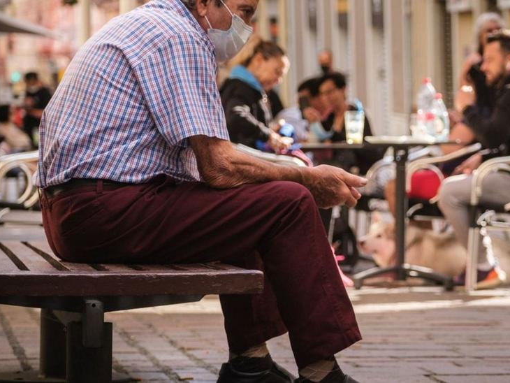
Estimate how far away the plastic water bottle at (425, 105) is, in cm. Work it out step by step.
Edge pixels: (425, 78), (422, 138)
Physical size ≈ 39.1 cm
Size in pixels = √((425 - 422)² + (138 - 78)²) = 60 px
Focal length ≈ 1520 px
Distance = focal length · physical size / size in pixels = 1520 · 39.1 / 60 = 990.5 cm
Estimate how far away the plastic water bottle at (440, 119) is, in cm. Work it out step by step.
Edge pixels: (437, 92), (444, 140)
Physical size ≈ 32.0 cm
Size in pixels = √((444 - 437)² + (140 - 92)²) = 49 px
Distance = focal length · physical size / size in pixels = 1520 · 32.0 / 49 = 992.7 cm
